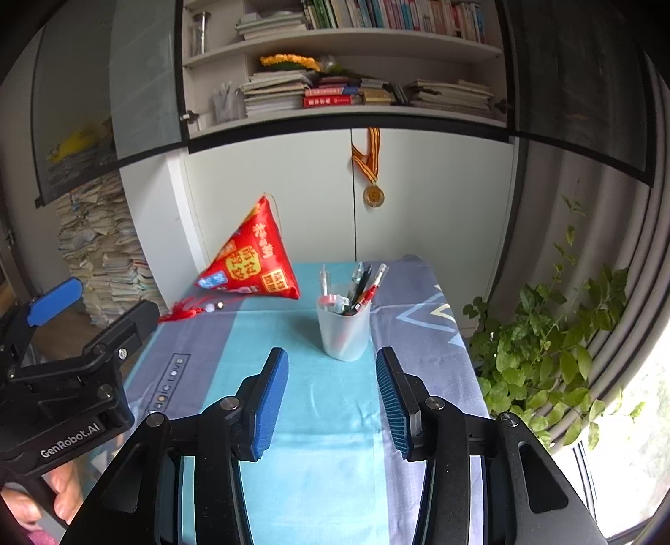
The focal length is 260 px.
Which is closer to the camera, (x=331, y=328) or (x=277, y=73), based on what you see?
(x=331, y=328)

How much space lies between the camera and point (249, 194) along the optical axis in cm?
74.3

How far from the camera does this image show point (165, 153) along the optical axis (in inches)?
23.54

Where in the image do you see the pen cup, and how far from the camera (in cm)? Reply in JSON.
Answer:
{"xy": [344, 333], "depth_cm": 34.6}

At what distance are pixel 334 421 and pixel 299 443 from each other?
0.176 ft

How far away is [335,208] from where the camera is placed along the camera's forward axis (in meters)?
0.765

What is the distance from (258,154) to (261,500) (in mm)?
777

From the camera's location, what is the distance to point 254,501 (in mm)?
196

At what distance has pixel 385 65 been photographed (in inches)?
29.42

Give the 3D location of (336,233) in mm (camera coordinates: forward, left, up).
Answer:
(808, -5, 121)

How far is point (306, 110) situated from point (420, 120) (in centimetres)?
32.2

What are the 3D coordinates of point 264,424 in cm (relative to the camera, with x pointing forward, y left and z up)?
(7.0, 2.2, -4.8)

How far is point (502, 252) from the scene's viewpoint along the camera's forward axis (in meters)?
0.824

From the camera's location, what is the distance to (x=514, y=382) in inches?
16.15

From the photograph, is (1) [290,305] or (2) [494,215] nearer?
(1) [290,305]

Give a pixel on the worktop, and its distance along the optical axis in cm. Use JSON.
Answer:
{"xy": [318, 420], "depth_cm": 29.4}

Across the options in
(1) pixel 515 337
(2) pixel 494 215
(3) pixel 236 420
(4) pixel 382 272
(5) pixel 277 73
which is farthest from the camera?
(2) pixel 494 215

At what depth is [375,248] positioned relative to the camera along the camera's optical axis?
0.830m

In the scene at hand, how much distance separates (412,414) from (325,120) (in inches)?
29.28
